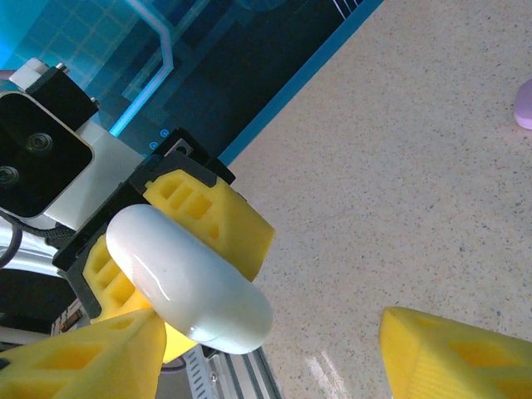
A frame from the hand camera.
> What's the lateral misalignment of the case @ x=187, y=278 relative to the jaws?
left by 2.2 centimeters
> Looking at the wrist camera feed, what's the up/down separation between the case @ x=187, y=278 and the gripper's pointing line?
up by 1.8 centimeters
